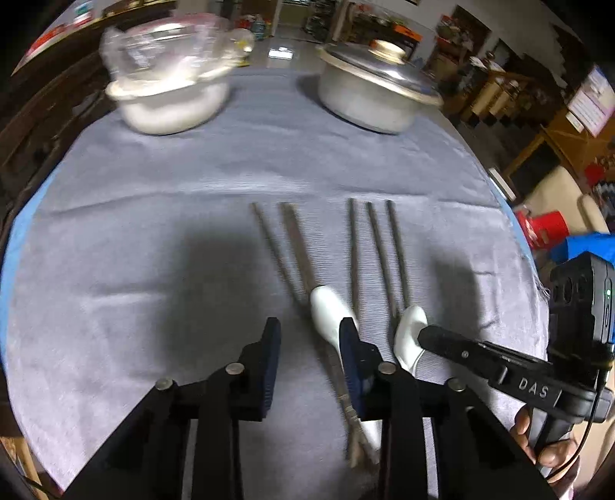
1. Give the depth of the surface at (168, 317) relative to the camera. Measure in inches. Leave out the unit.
6.0
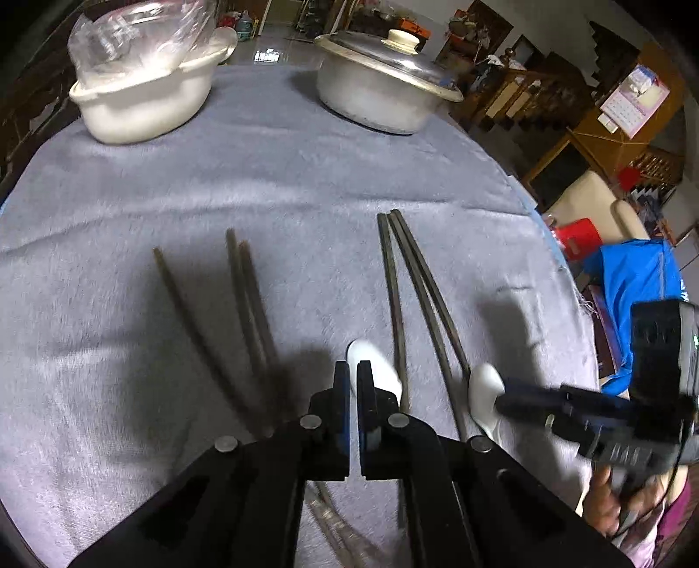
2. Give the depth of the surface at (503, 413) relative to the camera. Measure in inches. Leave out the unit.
5.4
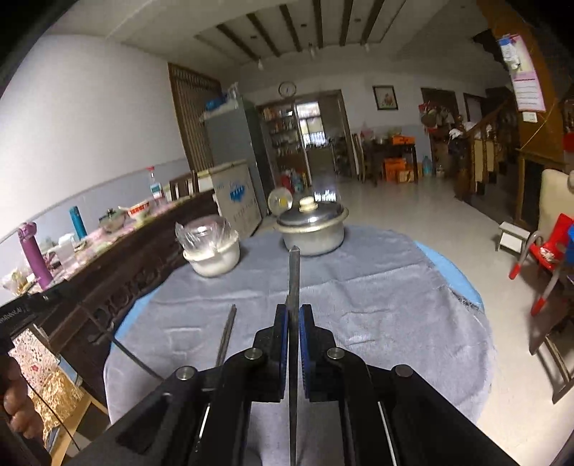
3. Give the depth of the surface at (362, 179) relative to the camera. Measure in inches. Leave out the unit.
166.6
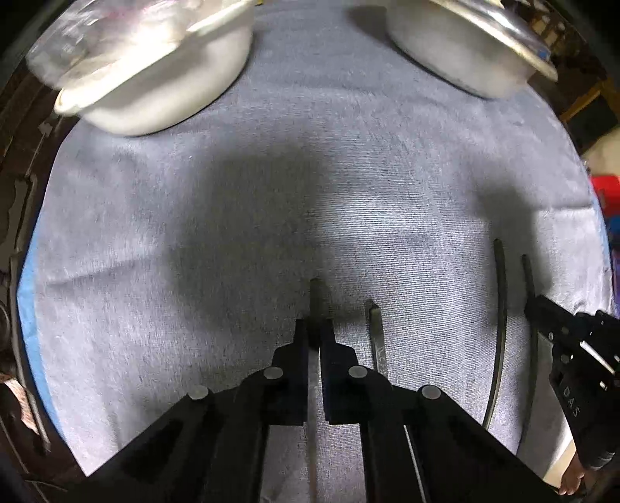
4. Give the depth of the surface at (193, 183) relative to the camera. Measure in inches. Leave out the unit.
5.2
